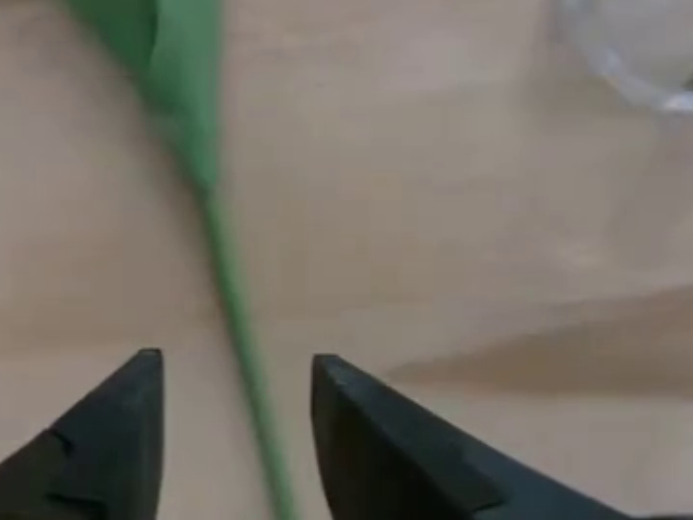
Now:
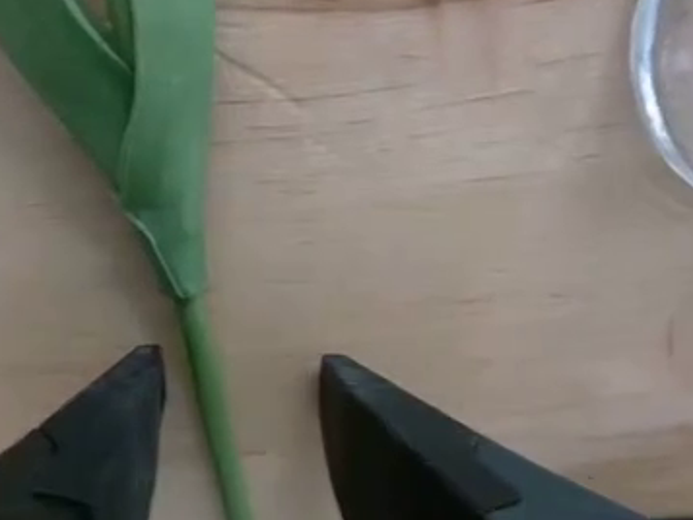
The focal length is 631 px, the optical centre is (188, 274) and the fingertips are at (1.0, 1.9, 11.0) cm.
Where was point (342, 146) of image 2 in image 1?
[324, 64]
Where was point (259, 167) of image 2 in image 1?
[261, 83]
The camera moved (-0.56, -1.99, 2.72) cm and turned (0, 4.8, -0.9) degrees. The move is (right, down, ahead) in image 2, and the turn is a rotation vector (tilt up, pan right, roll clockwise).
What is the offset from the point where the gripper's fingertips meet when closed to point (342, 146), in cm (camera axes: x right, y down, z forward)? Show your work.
Same point in image 1: (324, 64)
Lens distortion: small
Corrected for the turn = (324, 64) rotated by (0, -4.8, 0.9) degrees = (273, 69)
Parallax in y = 69 - 146 = -77 px
Pixels from centre = 69 - 274 = -205 px
Depth = (focal length · move down - pixels from centre · move ahead) / parallax = (631 · (-1.99) - (-205) · 2.72) / (-77) = (-1255.69 - (-557.6)) / (-77) = -698.09 / (-77) = 9.1 cm
Right of the camera = (x - centre x) · depth / focal length = (342 - 188) · 9.1 / 631 = 2.2 cm
Down from the camera = (y - centre y) · depth / focal length = (146 - 274) · 9.1 / 631 = -1.8 cm
Offset = (right, down, depth) - fingertips = (2.2, -1.8, 9.1) - (1.0, 1.9, 11.0) = (1.2, -3.7, -1.9) cm
Would the fingertips close on that exact spot? no
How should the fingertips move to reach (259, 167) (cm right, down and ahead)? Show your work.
Same point in image 1: (261, 83)
Lens distortion: small
Corrected for the turn = (261, 83) rotated by (0, -4.8, 0.9) degrees = (211, 85)
Parallax in y = 85 - 167 = -82 px
Pixels from centre = 85 - 274 = -189 px
Depth = (focal length · move down - pixels from centre · move ahead) / parallax = (631 · (-1.99) - (-189) · 2.72) / (-82) = (-1255.69 - (-514.08)) / (-82) = -741.61 / (-82) = 9.0 cm
Right of the camera = (x - centre x) · depth / focal length = (259 - 188) · 9.0 / 631 = 1.0 cm
Down from the camera = (y - centre y) · depth / focal length = (167 - 274) · 9.0 / 631 = -1.5 cm
Offset = (right, down, depth) - fingertips = (1.0, -1.5, 9.0) - (1.0, 1.9, 11.0) = (0.0, -3.4, -2.0) cm
Would the fingertips close on that exact spot? no
